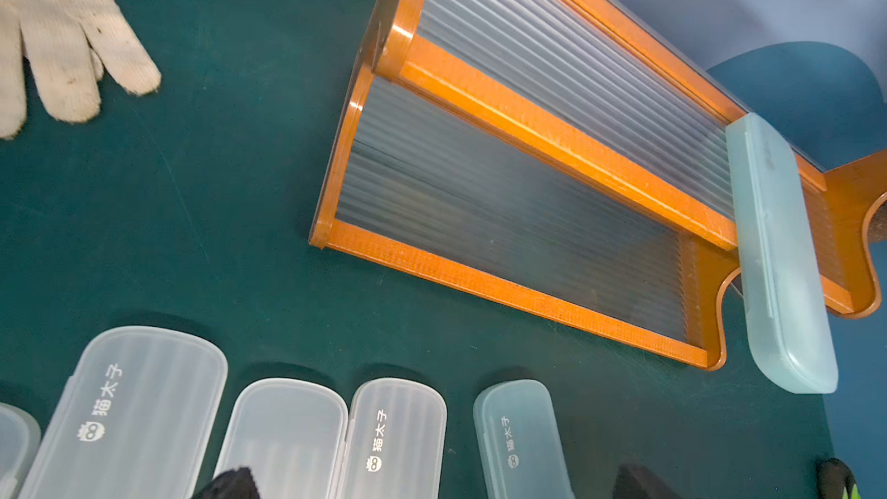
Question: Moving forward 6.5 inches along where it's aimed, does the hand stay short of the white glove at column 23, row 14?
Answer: yep

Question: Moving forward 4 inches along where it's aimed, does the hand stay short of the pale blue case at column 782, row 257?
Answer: yep

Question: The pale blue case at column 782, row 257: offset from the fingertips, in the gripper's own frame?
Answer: The gripper should go 9.7 inches to the right, 1.2 inches down and 6.9 inches forward.

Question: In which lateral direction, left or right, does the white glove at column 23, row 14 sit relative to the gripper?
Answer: Left for the white glove at column 23, row 14.

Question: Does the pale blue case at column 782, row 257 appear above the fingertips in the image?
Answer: Yep.

